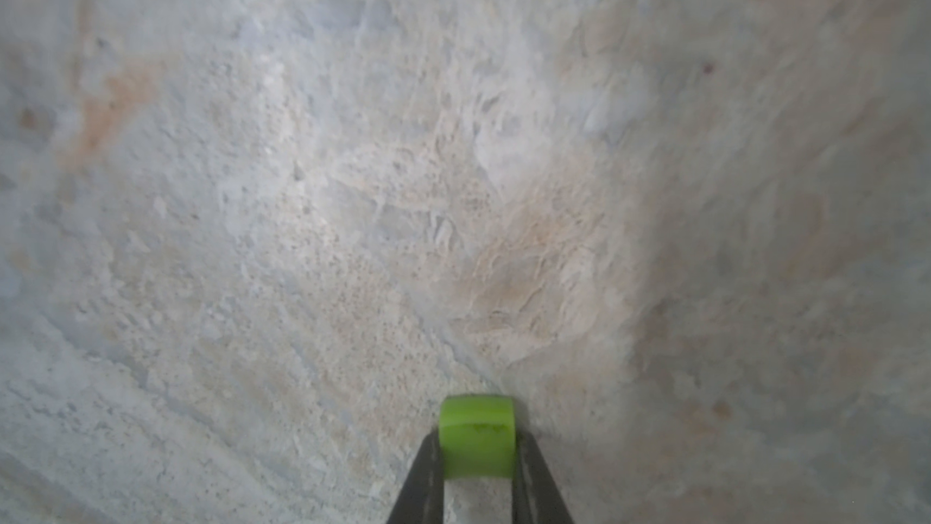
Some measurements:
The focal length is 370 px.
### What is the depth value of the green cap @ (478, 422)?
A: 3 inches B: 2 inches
A

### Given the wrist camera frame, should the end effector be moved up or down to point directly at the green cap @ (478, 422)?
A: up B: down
A

